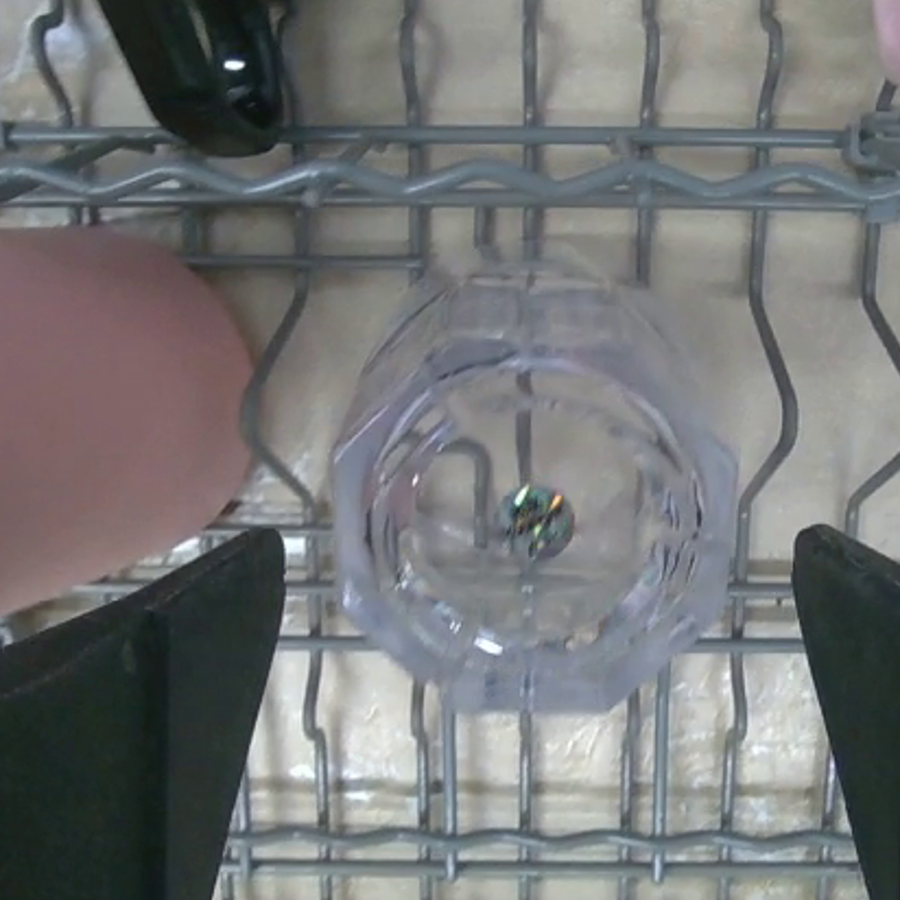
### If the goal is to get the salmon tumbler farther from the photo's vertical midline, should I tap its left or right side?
right

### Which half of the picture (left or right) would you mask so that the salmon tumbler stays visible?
right

